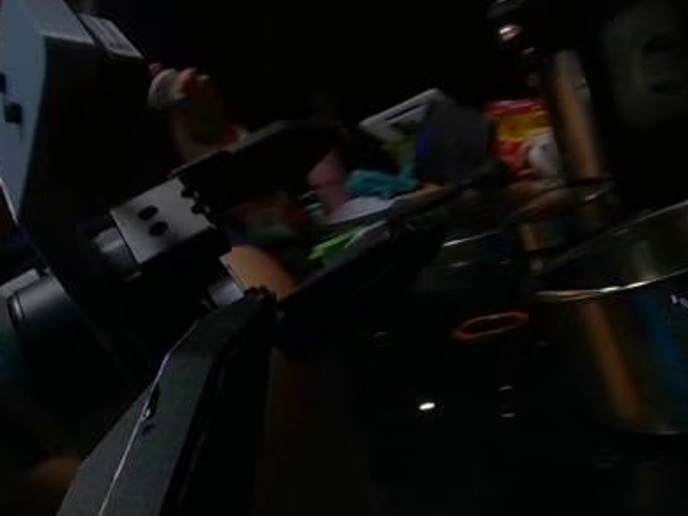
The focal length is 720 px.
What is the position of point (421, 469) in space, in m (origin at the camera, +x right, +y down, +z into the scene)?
(0.040, 0.109, 0.379)

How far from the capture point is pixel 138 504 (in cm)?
7.1

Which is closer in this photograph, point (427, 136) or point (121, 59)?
point (121, 59)

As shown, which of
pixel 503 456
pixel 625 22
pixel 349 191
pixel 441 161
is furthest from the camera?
pixel 349 191

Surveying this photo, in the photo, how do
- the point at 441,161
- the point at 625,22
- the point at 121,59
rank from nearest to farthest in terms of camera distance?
the point at 121,59 → the point at 625,22 → the point at 441,161

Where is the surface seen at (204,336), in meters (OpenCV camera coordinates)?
(-0.017, 0.009, 0.092)

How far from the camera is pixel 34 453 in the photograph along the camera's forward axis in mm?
241

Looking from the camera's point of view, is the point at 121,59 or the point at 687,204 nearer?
the point at 121,59

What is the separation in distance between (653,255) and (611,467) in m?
0.14

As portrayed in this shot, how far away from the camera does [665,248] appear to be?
404mm

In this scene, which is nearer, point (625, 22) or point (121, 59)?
point (121, 59)

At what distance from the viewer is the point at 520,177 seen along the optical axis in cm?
99.6

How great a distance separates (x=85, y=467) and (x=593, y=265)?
14.20 inches

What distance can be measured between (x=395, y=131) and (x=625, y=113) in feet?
1.97

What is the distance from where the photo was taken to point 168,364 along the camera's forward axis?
0.286 feet

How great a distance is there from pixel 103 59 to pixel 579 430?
283mm

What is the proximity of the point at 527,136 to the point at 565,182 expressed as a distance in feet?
0.68

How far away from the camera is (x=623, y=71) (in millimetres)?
686

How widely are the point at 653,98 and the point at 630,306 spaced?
1.587 ft

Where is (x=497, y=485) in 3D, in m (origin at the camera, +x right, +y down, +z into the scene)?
(0.072, 0.106, 0.341)

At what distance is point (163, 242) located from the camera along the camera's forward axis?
22.2 centimetres

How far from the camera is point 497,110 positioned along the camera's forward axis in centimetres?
104.9

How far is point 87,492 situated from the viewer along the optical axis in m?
0.07
